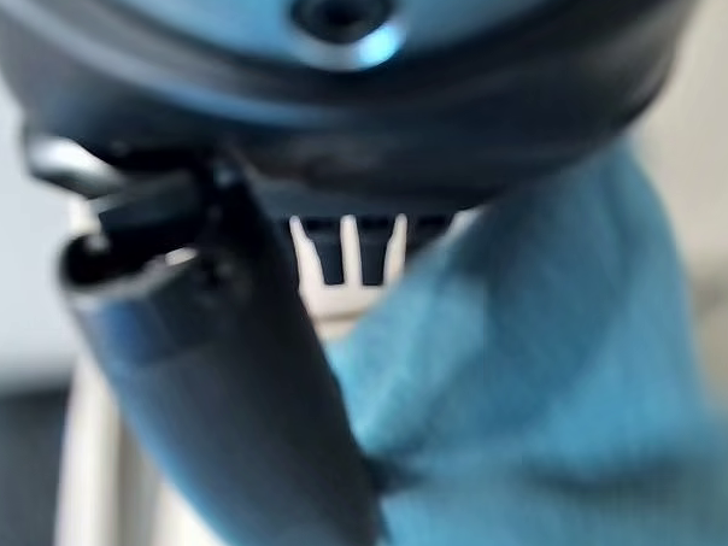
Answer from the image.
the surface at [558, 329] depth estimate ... 13 centimetres.
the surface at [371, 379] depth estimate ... 12 centimetres.
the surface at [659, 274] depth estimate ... 13 centimetres.
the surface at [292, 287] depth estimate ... 7 centimetres.
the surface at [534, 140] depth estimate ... 6 centimetres.
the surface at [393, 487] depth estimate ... 10 centimetres.
